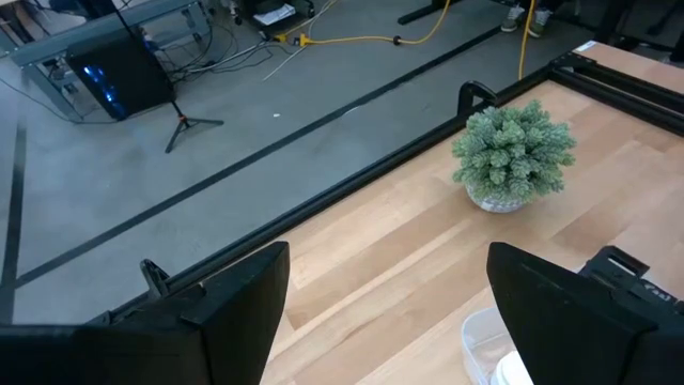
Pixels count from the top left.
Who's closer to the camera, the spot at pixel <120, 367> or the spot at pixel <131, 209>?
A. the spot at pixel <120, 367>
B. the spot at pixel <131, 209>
A.
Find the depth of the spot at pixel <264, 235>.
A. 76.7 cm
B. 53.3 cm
B.
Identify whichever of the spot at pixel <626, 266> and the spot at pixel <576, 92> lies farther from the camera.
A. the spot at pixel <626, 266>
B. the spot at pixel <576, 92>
B.
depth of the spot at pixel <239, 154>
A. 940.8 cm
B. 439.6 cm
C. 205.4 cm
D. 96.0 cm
C.
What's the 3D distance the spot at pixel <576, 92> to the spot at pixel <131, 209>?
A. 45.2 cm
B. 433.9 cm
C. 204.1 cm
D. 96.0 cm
C.
